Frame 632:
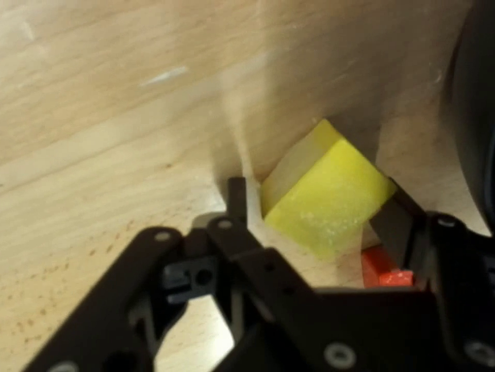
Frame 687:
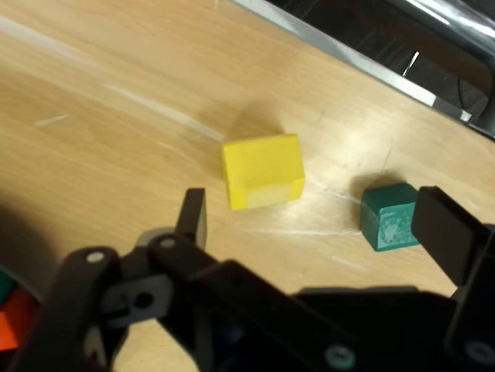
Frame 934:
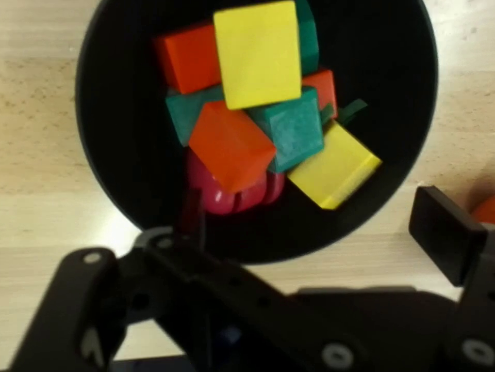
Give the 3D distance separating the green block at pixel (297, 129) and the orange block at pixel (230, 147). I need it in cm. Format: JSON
{"value_cm": 3.4}

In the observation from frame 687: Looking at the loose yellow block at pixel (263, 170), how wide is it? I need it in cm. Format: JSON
{"value_cm": 4.1}

